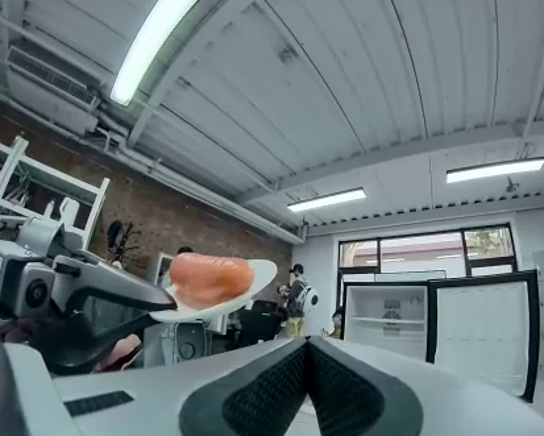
Let me know the depth of point (x=449, y=244).
8.6ft.

Which is closest to the camera between the fridge near (x=393, y=316) and point (x=182, y=195)? If something is missing from the image, reply "N/A".
The fridge near (x=393, y=316).

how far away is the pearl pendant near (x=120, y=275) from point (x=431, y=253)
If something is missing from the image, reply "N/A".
N/A

